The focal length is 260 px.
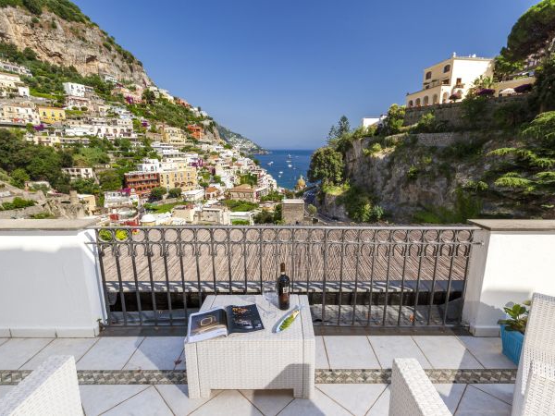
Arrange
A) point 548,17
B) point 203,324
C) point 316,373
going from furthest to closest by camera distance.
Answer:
point 548,17, point 316,373, point 203,324

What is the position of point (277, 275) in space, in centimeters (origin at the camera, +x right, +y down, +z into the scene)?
(0, 97, 366)

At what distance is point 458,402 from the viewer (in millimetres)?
1955

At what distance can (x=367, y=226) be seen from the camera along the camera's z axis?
8.54ft

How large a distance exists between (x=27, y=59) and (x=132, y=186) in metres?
45.7

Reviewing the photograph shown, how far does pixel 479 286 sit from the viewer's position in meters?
2.56

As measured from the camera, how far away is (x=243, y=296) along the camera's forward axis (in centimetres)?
232

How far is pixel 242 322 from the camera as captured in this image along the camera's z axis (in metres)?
1.92

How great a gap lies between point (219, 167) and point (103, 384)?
247ft

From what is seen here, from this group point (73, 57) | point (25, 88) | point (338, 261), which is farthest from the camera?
point (73, 57)

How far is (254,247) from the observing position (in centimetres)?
476

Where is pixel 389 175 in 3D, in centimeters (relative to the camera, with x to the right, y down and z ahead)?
(1062, -309, 2413)

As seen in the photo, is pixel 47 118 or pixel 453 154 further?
pixel 47 118

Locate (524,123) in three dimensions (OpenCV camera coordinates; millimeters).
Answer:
(15089, -5171, 15538)

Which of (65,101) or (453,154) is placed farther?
(65,101)

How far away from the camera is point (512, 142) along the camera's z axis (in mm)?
16435

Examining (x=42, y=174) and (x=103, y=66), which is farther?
(x=103, y=66)

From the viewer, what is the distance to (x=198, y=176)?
67583 millimetres

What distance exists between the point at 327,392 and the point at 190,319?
123 centimetres

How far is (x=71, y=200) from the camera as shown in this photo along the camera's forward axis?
132ft

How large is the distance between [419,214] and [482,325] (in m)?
20.6

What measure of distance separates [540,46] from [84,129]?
245 feet

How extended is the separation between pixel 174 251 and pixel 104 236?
3.76 ft
